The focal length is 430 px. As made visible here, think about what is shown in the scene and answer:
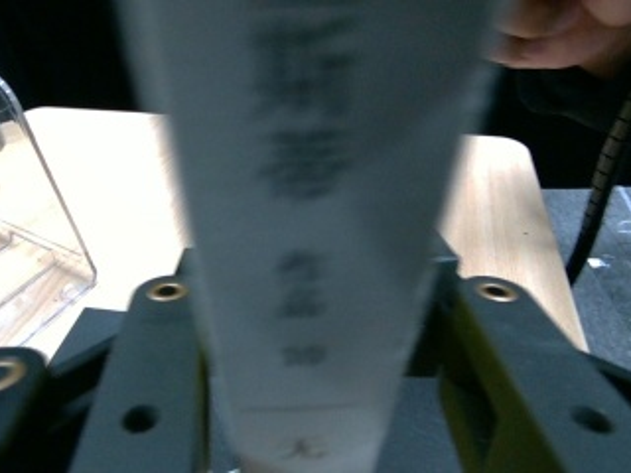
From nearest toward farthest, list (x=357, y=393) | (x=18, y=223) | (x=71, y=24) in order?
(x=357, y=393) → (x=18, y=223) → (x=71, y=24)

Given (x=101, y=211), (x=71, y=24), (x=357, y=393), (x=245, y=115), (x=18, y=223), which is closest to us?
(x=245, y=115)

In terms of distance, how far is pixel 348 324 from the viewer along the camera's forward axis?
6.1 centimetres

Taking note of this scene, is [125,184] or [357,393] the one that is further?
[125,184]

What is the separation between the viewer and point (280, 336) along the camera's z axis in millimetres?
61

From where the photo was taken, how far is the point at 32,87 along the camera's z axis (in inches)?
49.17

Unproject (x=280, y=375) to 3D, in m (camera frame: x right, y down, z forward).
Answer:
(-0.005, 0.022, 0.066)

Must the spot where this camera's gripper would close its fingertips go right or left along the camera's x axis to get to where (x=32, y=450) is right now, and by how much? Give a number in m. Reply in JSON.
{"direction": "left", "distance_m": 0.032}

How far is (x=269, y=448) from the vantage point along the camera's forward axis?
0.261 ft

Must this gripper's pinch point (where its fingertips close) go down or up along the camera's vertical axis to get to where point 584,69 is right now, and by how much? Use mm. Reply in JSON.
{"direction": "up", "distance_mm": 82}

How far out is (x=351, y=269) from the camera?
55mm

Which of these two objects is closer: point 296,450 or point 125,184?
point 296,450

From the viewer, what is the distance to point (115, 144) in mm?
449

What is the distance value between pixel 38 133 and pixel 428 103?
562 millimetres

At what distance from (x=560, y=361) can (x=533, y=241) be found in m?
0.286

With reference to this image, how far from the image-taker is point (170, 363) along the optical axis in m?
0.060

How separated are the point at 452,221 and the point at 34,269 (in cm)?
31.8

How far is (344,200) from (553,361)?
4.2 cm

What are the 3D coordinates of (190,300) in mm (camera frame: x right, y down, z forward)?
(-23, 12, 76)

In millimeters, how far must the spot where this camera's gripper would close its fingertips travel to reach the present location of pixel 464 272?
219

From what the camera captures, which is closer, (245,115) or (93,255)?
(245,115)

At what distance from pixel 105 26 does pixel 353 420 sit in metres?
1.386

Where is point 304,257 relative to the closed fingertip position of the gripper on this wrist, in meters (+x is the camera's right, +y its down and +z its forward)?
(0.004, 0.007, -0.055)

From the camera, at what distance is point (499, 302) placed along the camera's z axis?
7.9 centimetres

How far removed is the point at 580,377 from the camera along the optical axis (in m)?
0.062

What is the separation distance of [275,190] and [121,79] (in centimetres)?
142.6

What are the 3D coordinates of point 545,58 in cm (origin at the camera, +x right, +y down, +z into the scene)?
(10.3, -8.1, 20.2)
